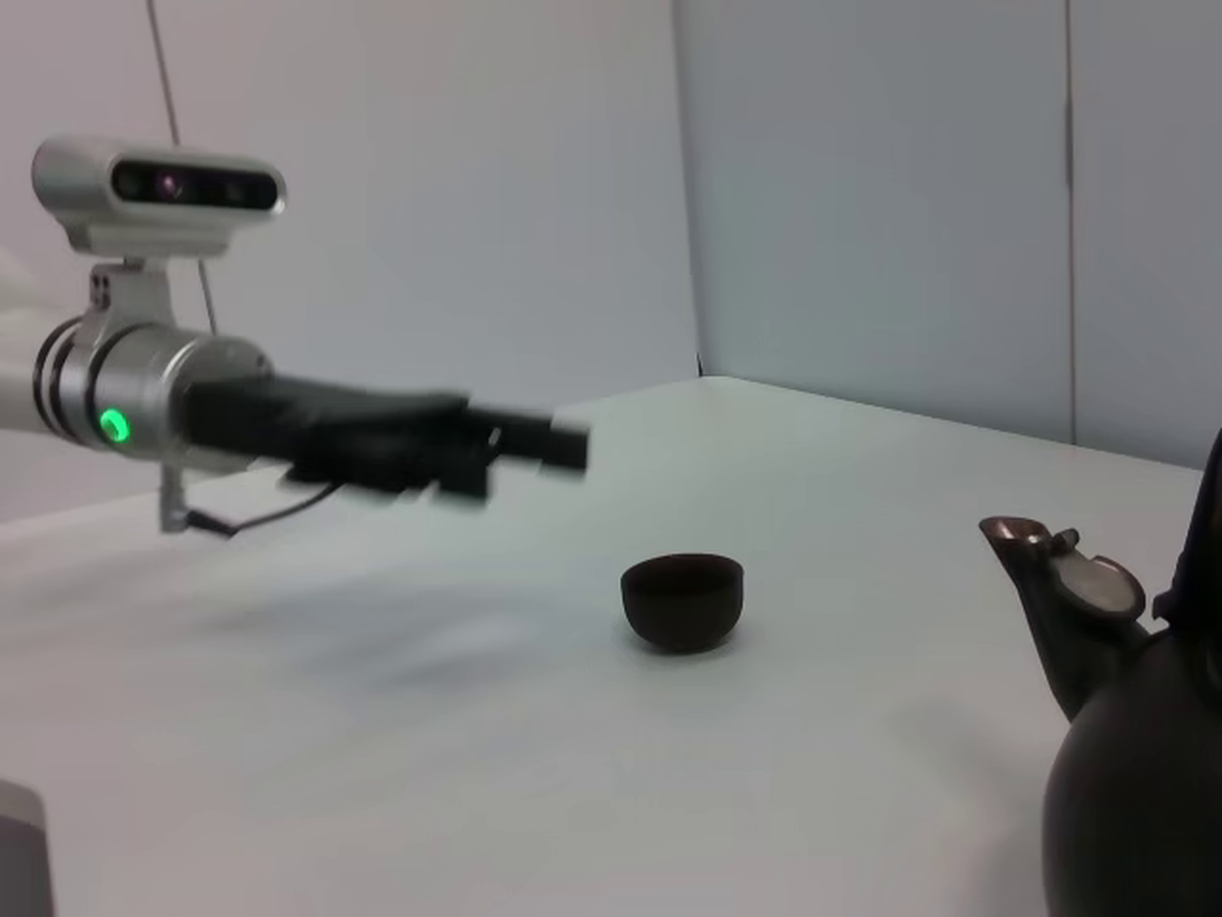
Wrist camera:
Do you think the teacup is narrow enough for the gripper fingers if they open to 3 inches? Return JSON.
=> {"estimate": true}
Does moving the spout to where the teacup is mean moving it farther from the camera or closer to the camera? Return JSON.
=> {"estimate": "farther"}
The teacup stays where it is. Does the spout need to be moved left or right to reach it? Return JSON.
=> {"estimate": "left"}
